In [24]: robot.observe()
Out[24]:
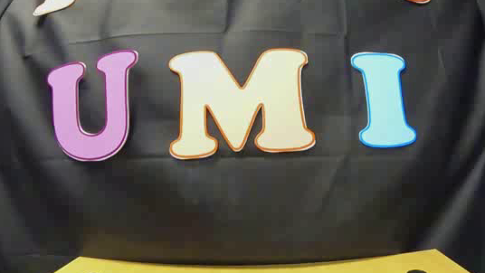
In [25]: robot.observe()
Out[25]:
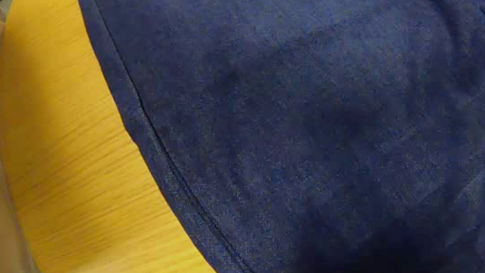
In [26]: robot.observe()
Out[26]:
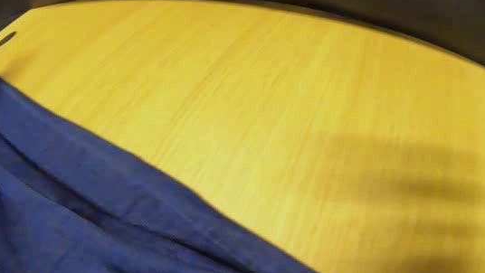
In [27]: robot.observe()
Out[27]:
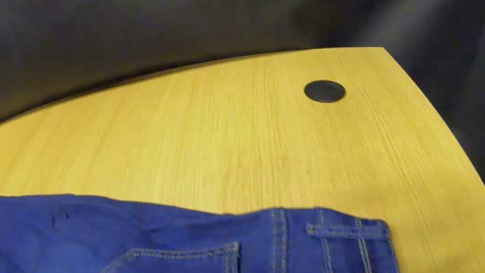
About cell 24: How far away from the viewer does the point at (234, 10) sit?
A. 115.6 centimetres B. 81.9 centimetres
B.
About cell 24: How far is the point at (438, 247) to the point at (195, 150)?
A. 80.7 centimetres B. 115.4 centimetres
A.
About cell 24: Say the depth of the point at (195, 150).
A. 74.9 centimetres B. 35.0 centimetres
A.
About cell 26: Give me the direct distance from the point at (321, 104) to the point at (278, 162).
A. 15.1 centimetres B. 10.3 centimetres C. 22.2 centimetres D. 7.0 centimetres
D.
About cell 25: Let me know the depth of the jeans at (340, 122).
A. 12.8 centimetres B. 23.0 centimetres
A.
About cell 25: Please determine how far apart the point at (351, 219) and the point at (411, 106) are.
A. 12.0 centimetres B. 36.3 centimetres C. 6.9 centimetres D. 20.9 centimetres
C.
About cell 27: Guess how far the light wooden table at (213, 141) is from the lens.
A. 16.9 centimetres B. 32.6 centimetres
B.
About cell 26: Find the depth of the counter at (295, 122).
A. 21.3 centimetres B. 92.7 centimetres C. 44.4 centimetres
A.
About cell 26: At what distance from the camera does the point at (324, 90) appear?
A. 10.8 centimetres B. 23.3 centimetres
B.
